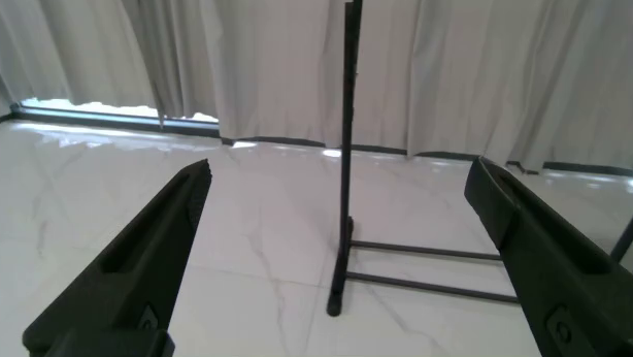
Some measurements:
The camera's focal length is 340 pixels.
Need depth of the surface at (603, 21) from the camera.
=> 1288 millimetres
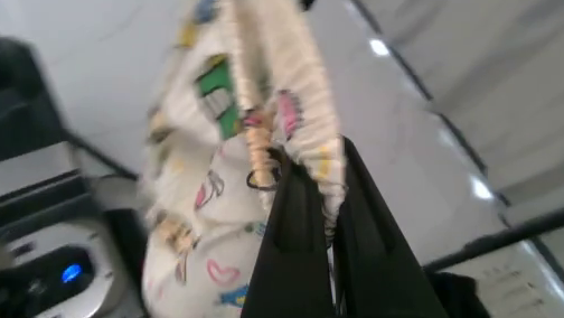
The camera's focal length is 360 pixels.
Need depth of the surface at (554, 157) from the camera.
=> 1263 millimetres
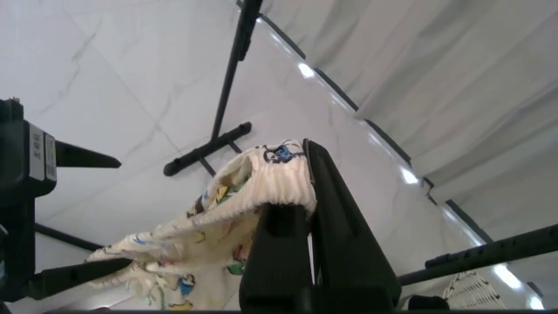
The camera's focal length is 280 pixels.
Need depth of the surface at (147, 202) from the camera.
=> 926 millimetres
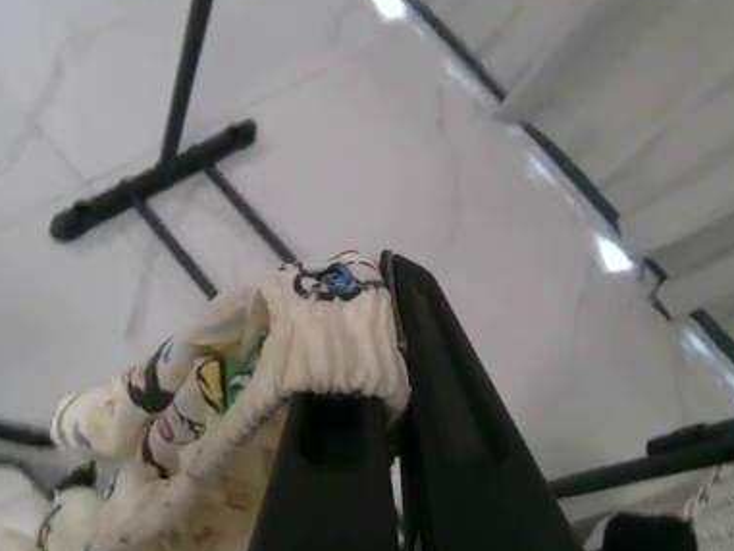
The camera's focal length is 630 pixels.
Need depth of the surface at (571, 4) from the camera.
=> 1302 millimetres
